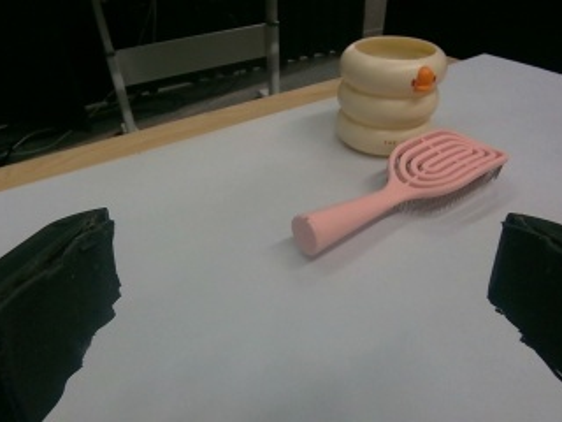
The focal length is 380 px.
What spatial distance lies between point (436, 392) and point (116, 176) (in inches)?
13.26

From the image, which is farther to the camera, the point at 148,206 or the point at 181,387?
the point at 148,206

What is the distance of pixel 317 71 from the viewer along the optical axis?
2.375 meters

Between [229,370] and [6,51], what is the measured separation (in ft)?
5.880

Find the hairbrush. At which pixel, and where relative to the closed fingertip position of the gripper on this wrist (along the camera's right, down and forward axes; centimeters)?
[404, 189], offset (9.6, -2.6, 20.5)

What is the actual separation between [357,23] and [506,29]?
1593 millimetres

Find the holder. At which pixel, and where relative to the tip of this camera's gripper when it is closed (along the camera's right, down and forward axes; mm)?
(385, 94), offset (92, -117, 248)

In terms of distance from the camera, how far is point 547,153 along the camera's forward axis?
40.6 centimetres

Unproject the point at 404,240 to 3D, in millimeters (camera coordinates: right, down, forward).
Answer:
(98, 23, 308)

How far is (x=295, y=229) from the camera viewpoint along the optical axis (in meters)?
0.283

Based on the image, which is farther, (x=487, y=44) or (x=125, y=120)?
(x=125, y=120)

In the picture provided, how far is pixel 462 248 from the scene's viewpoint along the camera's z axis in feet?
0.982

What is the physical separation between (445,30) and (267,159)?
1140mm

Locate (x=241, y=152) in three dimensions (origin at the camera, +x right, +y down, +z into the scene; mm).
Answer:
(-44, -65, 420)

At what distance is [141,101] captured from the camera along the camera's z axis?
6.775 feet

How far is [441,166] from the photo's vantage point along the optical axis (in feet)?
1.086

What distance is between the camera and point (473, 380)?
0.717 feet

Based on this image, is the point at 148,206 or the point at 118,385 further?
the point at 148,206

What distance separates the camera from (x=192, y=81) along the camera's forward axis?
7.264ft
